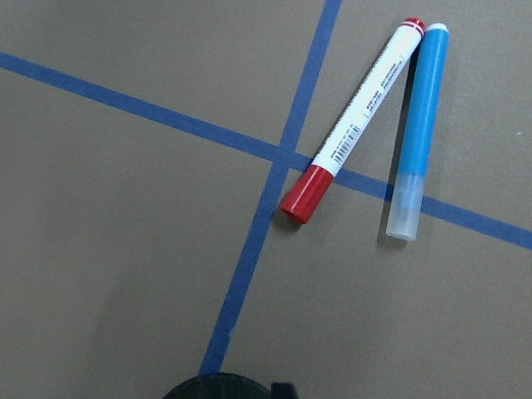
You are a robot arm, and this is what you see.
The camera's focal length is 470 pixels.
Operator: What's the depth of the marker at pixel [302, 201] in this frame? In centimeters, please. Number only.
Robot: 25.7
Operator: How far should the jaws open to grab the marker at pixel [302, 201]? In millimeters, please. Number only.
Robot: 15
